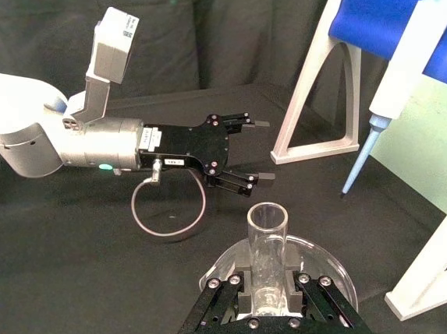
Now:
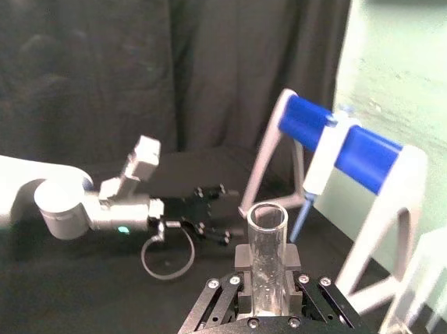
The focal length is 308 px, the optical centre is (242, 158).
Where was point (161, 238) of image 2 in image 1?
[155, 181]
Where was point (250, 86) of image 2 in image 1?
[289, 4]
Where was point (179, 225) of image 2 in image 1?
[183, 164]
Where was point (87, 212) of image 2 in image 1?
[50, 138]
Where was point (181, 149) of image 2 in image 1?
[203, 87]
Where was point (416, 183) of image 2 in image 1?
out of view
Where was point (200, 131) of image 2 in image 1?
[225, 63]
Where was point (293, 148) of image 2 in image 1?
[347, 70]
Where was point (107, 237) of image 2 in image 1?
[98, 180]
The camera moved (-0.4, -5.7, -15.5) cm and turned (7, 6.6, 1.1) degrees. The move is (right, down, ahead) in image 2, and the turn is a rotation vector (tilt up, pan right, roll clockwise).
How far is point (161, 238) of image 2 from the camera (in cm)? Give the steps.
Same point in image 1: (155, 181)
Lens distortion: small
Without the rotation = (155, 181) rotated by (-7, -6.6, -1.1) degrees = (114, 223)
Disparity in x = 114 - 161 = -47 px
Pixels from centre = 114 - 242 = -128 px
Depth = (focal length * move right - pixels from centre * move ahead) / disparity = (308 * (-0.4) - (-128) * (-15.5)) / (-47) = (-123.2 - 1984) / (-47) = -2107.2 / (-47) = 44.8 cm
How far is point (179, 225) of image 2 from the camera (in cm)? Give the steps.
Same point in image 1: (183, 164)
Lens distortion: small
Without the rotation = (183, 164) rotated by (-7, -6.6, -1.1) degrees = (145, 204)
Disparity in x = 145 - 179 = -34 px
Pixels from centre = 145 - 242 = -97 px
Depth = (focal length * move right - pixels from centre * move ahead) / disparity = (308 * (-0.4) - (-97) * (-15.5)) / (-34) = (-123.2 - 1503.5) / (-34) = -1626.7 / (-34) = 47.8 cm
